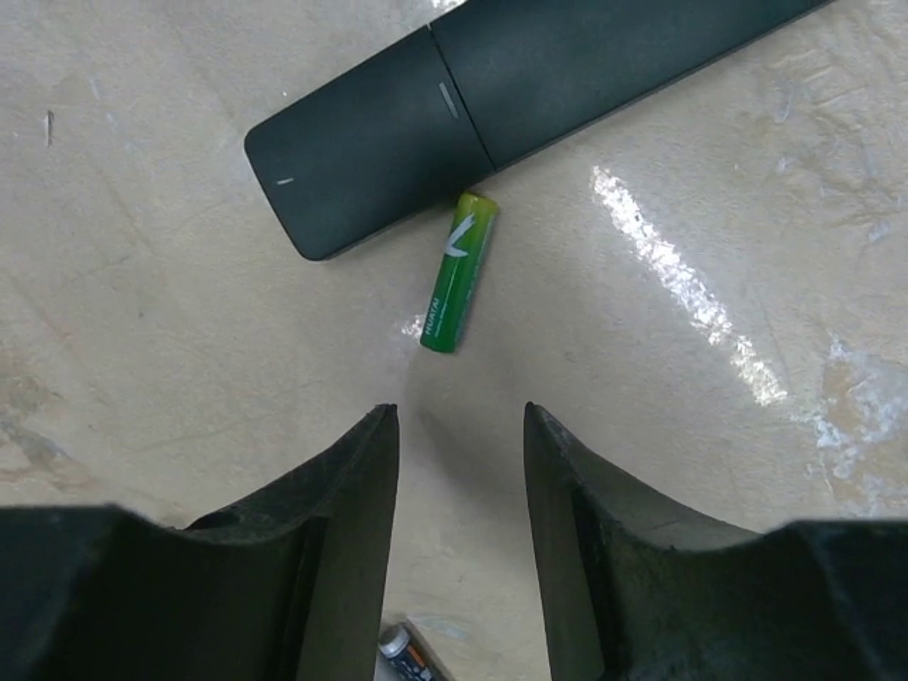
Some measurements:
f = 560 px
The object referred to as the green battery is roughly 0.042 m long.
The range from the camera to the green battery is 0.143 m.
